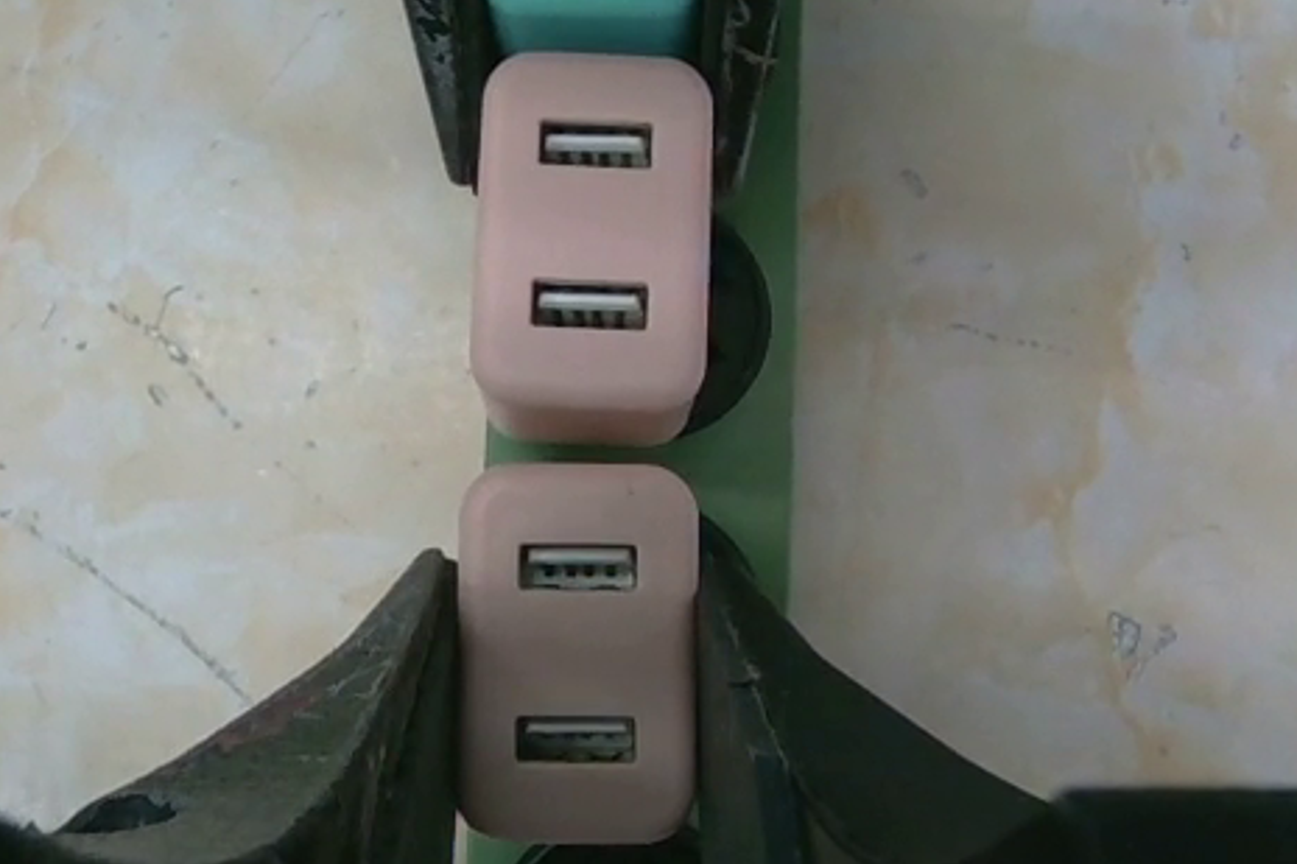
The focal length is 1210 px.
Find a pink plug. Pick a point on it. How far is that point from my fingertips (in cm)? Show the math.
Where the fingertips would meet: at (592, 592), depth ≈ 14.9 cm
Pink plug: at (577, 652), depth ≈ 12.6 cm
Ahead = object depth − fingertip depth = 12.6 − 14.9 = -2.3 cm
Right of the fingertips ≈ -0.1 cm
Down from the fingertips ≈ 0.3 cm
Straight-line distance = √(ahead² + right² + down²) = √((-2.3)² + (-0.1)² + 0.3²) = 2.3 cm
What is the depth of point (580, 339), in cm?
12.7
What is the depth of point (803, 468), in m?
0.209
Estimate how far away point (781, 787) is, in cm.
8.6
